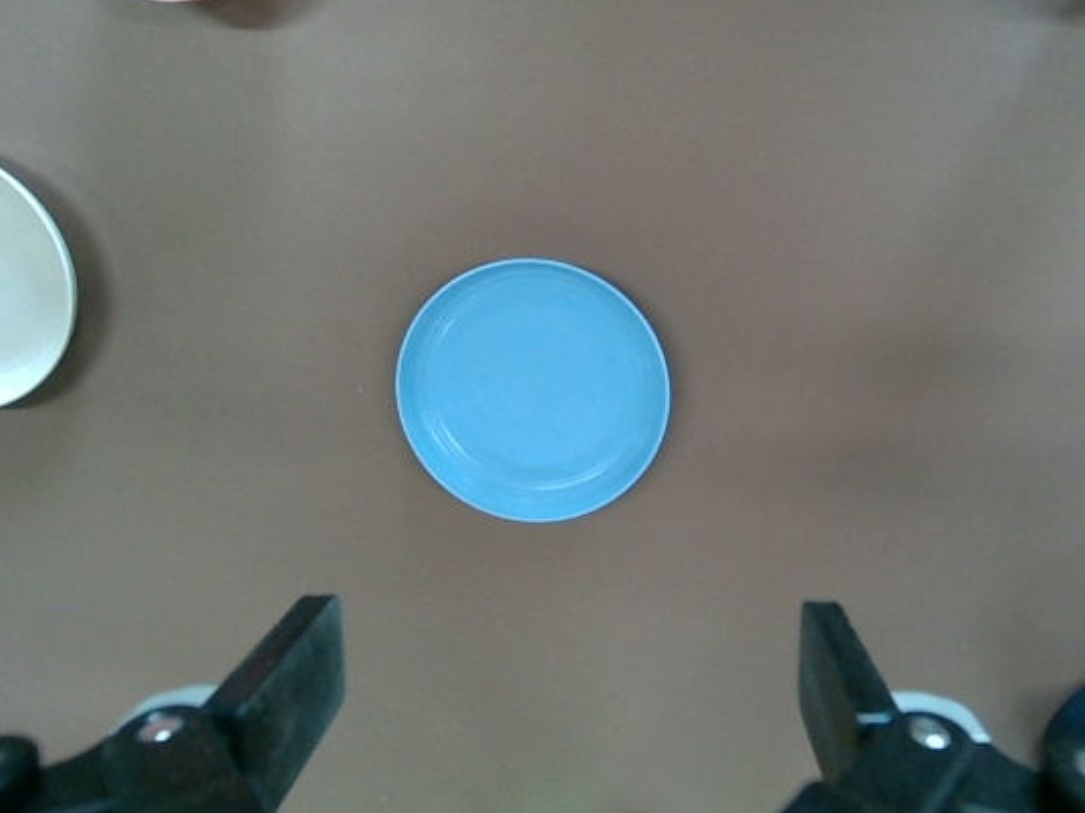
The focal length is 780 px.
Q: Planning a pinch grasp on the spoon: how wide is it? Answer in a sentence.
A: I'd need a view that shows the spoon, and this one doesn't.
